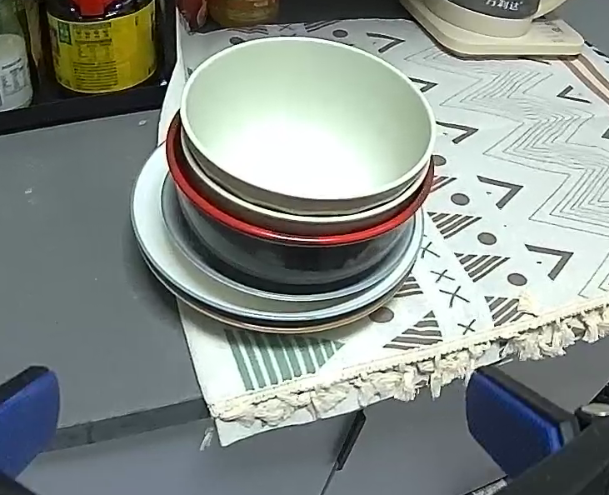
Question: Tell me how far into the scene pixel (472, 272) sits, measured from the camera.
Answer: 0.456 meters.

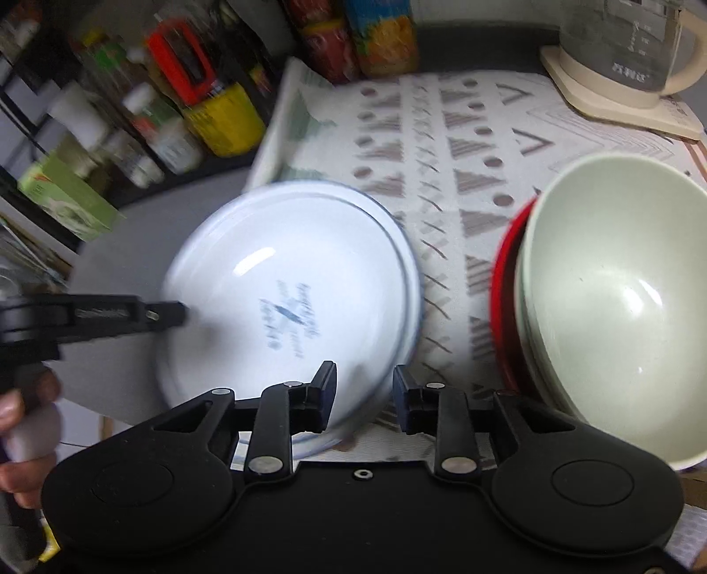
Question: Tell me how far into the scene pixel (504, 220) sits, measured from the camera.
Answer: 0.237 meters.

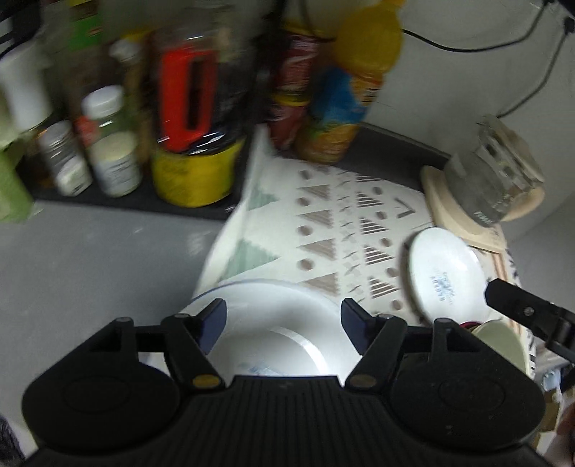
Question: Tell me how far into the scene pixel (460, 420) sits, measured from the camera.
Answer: 0.040 meters.

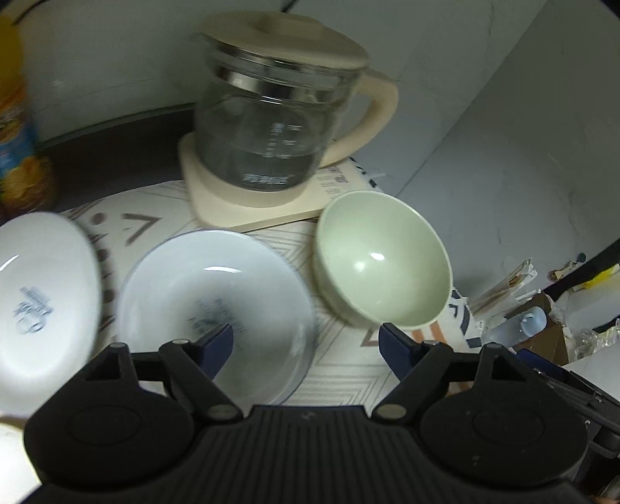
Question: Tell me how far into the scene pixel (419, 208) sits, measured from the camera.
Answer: 0.979 meters.

